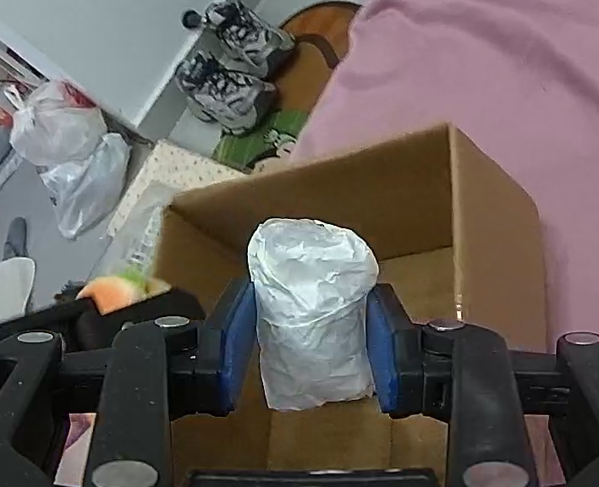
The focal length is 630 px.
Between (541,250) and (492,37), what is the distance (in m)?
0.14

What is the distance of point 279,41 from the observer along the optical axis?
3.860 feet

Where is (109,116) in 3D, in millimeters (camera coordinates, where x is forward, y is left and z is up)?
(1334, 421, 272)

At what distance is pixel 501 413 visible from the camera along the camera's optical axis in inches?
2.91

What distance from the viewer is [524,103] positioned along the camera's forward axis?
1.007 feet

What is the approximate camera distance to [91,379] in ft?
0.29

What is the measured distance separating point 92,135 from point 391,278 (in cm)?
110.0

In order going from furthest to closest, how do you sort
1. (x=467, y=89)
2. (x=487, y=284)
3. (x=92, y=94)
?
1. (x=92, y=94)
2. (x=467, y=89)
3. (x=487, y=284)

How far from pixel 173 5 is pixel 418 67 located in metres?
1.06

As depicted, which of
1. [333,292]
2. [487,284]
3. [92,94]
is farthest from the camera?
[92,94]

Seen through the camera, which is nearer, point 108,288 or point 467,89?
point 108,288

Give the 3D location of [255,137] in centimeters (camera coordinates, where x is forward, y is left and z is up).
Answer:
(115.8, 8.1, 19.5)

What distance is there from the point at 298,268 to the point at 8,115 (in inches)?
68.17

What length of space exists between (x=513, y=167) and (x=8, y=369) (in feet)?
0.88

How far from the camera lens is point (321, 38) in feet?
3.88

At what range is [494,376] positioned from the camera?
83 mm

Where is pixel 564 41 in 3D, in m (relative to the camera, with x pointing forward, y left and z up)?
(0.297, -0.139, 0.102)

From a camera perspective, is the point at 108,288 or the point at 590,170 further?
the point at 590,170

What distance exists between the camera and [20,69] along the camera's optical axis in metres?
1.34

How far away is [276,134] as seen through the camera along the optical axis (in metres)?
1.13

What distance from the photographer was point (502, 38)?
326 mm

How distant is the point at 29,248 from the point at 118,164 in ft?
1.29
